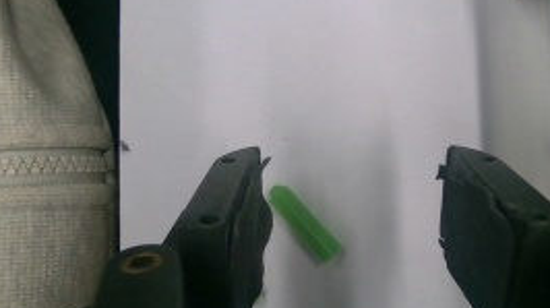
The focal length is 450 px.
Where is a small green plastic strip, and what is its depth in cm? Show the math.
Location: (317, 240)
Edges: (271, 189), (331, 254)
Apparent size = sqrt((331 - 271)^2 + (254 - 189)^2) = 88 px
Actual size ≈ 2.6 cm
Depth = focal length * actual size / apparent size = 450 * 2.6 / 88 = 13.3 cm
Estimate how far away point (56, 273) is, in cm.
15.4
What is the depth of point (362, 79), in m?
0.133
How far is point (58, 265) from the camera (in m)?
0.154
